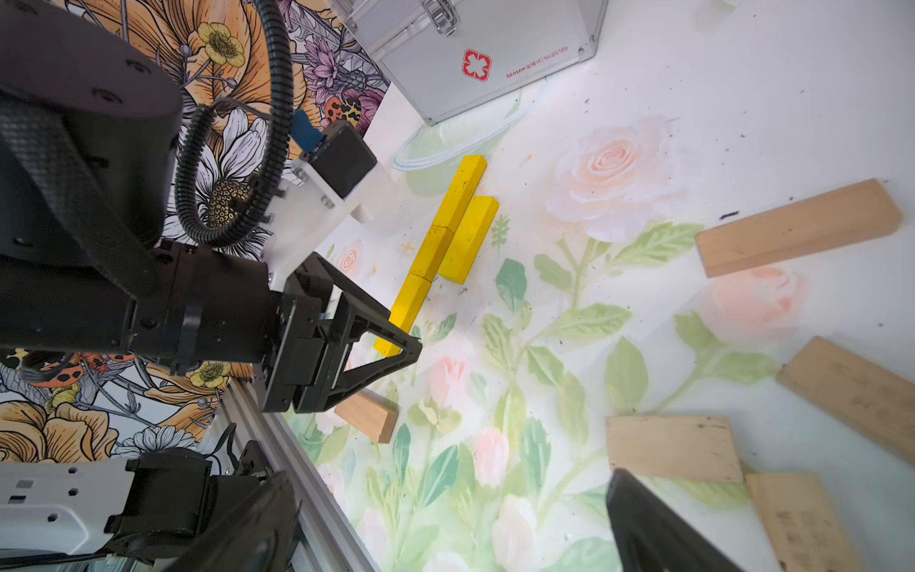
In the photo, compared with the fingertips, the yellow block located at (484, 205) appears higher.
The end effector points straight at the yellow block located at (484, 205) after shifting 0.034 m right and 0.019 m up.
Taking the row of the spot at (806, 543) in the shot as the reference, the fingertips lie above it.
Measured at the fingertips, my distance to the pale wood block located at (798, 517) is 0.167 m.
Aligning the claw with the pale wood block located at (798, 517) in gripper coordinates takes 0.155 m right and 0.057 m down.
